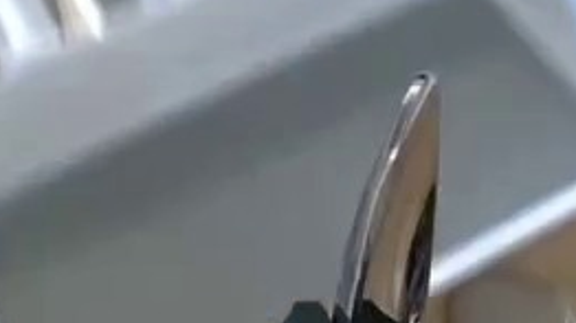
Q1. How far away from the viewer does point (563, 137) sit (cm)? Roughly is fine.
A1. Around 25 cm.

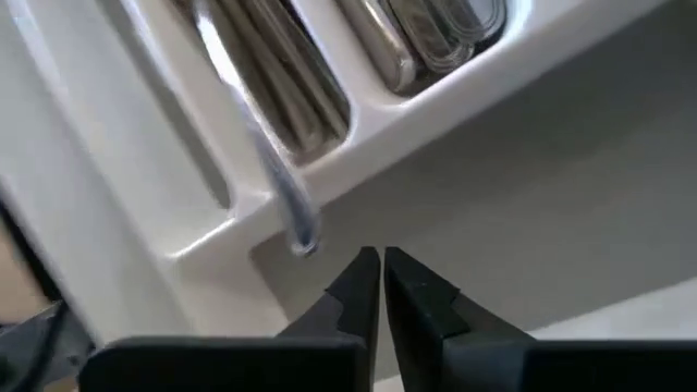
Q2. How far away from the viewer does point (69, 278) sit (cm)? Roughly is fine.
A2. Around 17 cm.

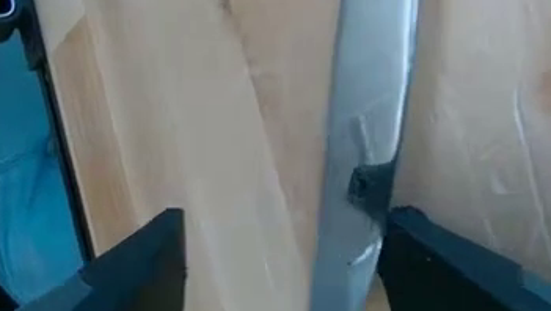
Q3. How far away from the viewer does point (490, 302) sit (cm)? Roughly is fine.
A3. Around 7 cm.

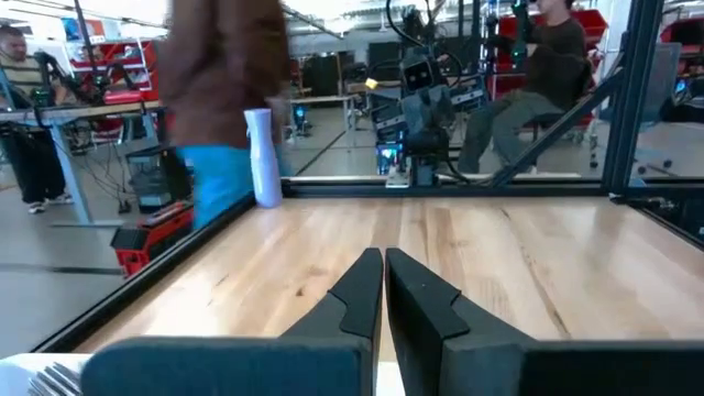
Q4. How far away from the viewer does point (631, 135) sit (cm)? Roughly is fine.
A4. Around 65 cm.

